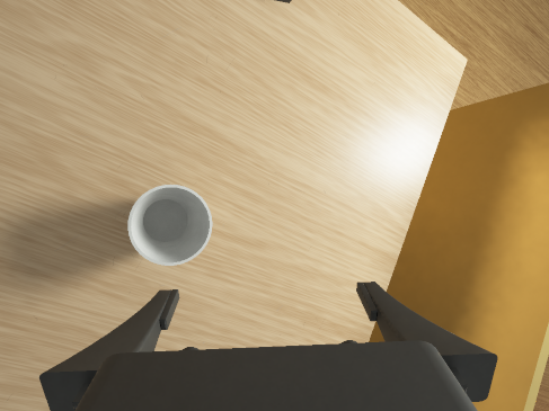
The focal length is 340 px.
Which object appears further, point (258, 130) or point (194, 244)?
point (258, 130)

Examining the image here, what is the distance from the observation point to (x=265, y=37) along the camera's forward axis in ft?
1.55

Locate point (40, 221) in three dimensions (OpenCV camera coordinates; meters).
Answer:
(-0.263, 0.018, 0.375)

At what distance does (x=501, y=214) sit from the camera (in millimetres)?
595

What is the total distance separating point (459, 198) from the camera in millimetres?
684

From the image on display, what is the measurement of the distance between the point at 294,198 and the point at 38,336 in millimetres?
355

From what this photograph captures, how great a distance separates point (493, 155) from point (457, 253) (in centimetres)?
20.4

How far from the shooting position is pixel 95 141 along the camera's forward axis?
0.40 meters

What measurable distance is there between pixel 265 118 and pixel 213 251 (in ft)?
0.65

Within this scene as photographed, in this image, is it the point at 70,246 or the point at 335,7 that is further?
the point at 335,7

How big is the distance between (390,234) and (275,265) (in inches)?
8.30

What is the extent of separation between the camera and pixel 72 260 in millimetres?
388

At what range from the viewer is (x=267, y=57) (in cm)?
47.5

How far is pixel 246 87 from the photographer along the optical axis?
1.523 ft

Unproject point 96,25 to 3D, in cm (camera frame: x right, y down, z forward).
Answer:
(-20.8, -21.0, 39.3)

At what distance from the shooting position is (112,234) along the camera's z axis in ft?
1.32

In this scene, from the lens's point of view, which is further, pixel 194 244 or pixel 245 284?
pixel 245 284

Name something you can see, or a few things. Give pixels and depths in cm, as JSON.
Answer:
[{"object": "cup", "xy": [169, 224], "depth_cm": 42.5}]
